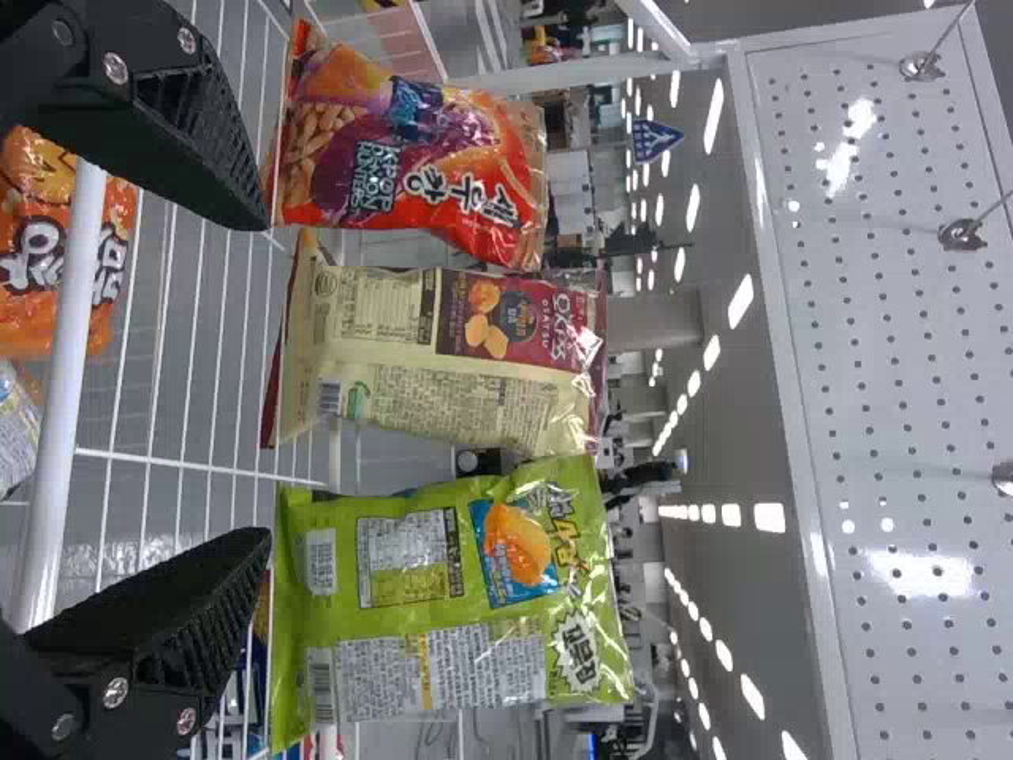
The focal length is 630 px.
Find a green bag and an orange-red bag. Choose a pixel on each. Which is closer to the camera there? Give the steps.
Green bag: pixel (451, 602), depth ≈ 39.1 cm
Orange-red bag: pixel (413, 155), depth ≈ 45.1 cm
Comparison: 39.1 < 45.1
Closer to the camera: green bag
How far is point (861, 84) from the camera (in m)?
0.489
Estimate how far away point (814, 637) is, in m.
0.413
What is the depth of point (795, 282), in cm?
46.4
